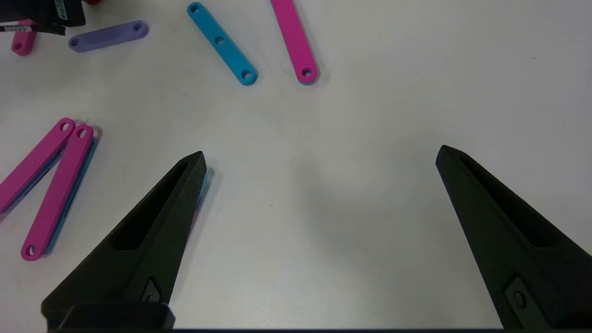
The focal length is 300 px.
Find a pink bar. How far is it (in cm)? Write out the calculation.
Pixel: (54, 202)
Edges: (29, 260), (87, 125)
Size in the image = sqrt((87 - 29)**2 + (260 - 125)**2) = 147 px
True size ~ 12.9 cm
Distance = focal length * true size / size in the image = 300 * 12.9 / 147 = 26.3 cm
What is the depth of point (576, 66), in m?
0.258
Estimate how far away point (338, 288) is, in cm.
23.5
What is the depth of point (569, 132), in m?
0.245
